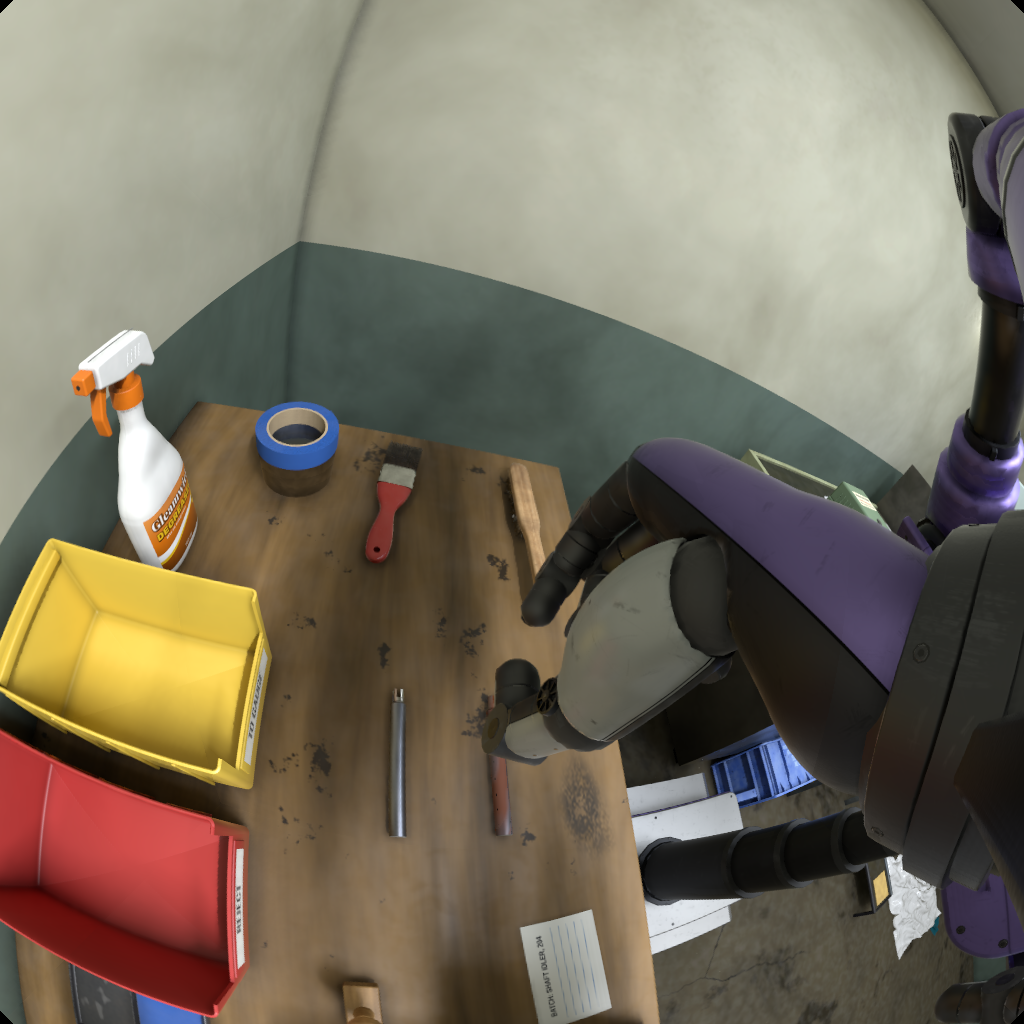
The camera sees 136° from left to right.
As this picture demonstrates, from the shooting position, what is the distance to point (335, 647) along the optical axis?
1.352 feet

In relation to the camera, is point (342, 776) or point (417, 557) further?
point (417, 557)

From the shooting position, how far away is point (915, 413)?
1346 millimetres

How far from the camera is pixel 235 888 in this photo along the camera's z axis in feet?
0.596

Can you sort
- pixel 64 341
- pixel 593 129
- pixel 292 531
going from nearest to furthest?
pixel 64 341 < pixel 292 531 < pixel 593 129

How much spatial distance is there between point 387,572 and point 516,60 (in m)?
1.060

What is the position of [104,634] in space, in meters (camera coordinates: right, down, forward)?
(-0.433, 0.130, 0.298)

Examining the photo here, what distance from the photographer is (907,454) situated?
5.053 ft

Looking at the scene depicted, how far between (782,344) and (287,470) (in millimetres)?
1412

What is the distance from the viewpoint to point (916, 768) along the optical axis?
4.3cm

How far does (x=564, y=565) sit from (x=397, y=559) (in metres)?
0.293

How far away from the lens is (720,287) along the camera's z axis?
1.000 meters

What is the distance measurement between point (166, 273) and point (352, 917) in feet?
2.405

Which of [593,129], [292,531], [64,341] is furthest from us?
[593,129]

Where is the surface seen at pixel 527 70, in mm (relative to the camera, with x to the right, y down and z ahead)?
(34, -957, 582)

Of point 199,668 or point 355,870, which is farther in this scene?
point 199,668

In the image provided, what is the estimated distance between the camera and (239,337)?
680mm

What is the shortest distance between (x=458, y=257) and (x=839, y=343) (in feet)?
4.221

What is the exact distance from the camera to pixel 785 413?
134.0cm

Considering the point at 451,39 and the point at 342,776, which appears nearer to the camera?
the point at 342,776

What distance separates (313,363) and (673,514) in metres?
1.198

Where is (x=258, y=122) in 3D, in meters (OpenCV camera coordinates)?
(-0.397, -0.611, 0.391)

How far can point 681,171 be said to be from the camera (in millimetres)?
764
